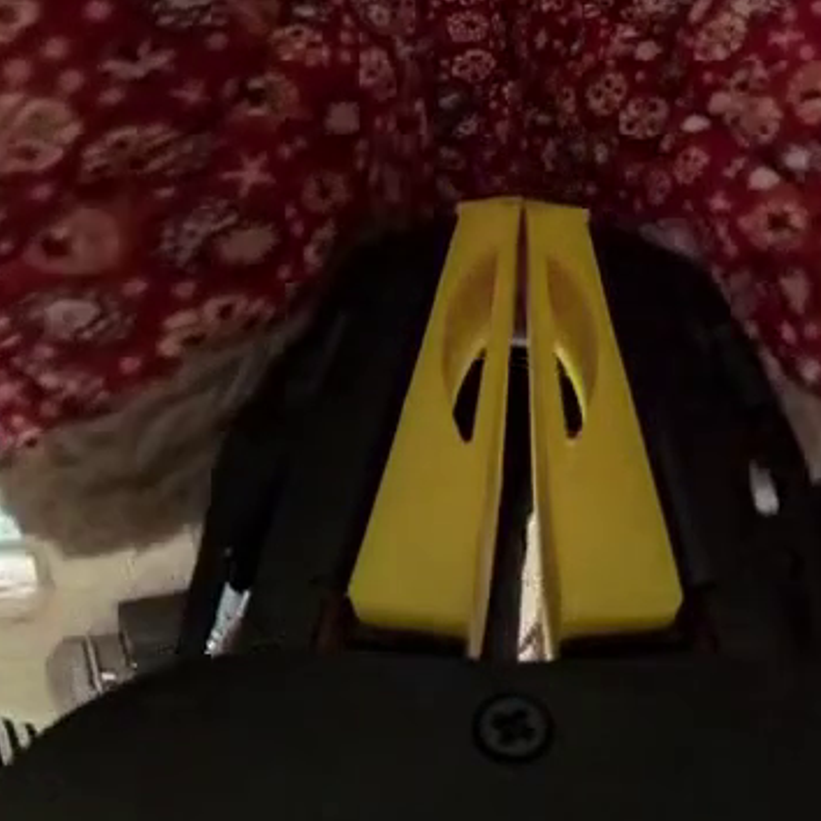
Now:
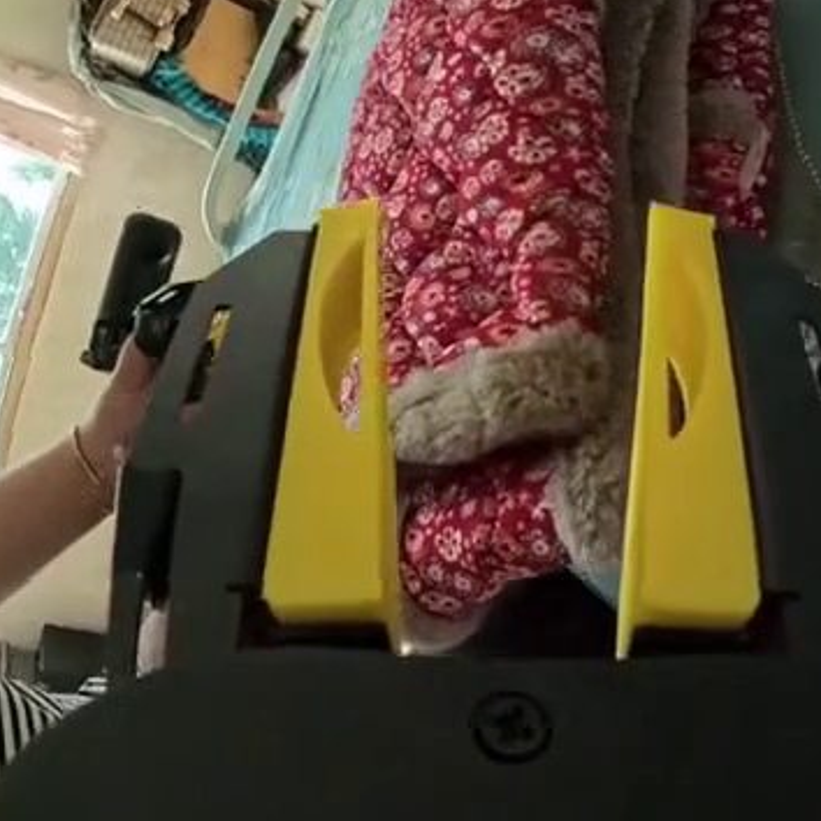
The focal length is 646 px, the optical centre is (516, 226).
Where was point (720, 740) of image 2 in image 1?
on the gripper
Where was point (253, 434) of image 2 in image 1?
on the gripper
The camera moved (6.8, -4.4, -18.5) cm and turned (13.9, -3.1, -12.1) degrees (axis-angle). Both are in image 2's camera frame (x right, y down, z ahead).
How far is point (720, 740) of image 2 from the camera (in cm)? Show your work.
Same point in image 1: it moves with the camera, so can't triangulate
Estimated depth ≈ 4.3 cm
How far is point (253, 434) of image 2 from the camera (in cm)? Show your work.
Same point in image 1: it moves with the camera, so can't triangulate
Estimated depth ≈ 7.3 cm
